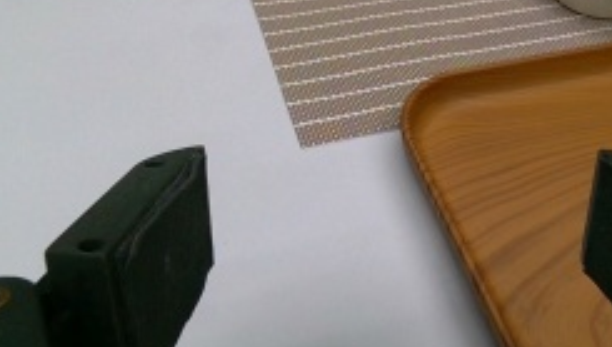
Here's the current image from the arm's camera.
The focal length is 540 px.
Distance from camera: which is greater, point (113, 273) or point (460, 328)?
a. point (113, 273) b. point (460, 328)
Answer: b
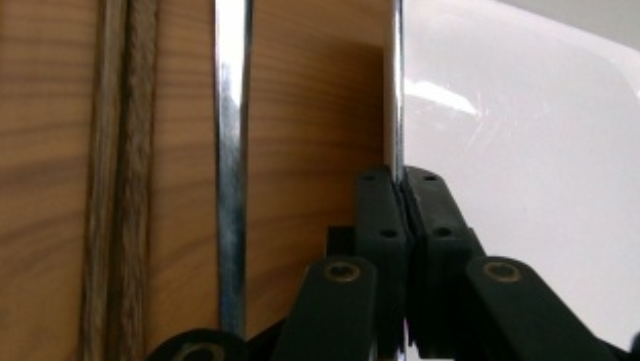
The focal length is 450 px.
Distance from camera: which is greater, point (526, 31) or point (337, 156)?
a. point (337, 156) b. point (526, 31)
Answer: b
